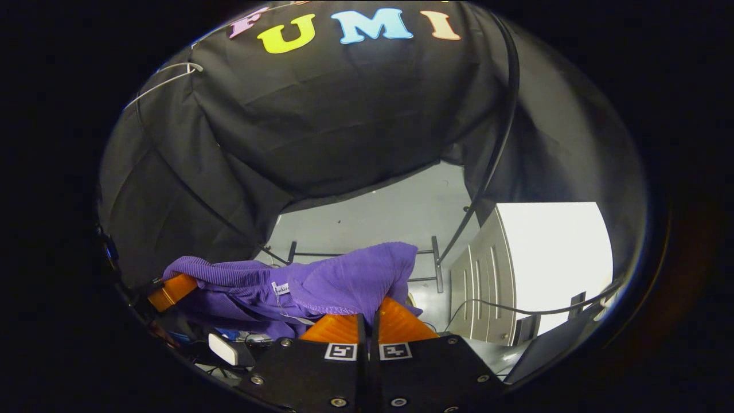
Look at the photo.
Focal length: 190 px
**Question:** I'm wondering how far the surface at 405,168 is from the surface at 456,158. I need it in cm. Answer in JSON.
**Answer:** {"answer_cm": 35.7}

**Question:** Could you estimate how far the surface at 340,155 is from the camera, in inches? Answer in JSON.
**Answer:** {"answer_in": 32.2}

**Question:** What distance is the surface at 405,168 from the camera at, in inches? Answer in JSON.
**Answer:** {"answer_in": 39.2}

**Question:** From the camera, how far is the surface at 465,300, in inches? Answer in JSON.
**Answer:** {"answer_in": 16.1}

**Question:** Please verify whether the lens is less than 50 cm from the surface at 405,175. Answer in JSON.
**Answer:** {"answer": false}

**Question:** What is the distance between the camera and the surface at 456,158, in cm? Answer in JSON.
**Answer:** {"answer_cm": 101.8}

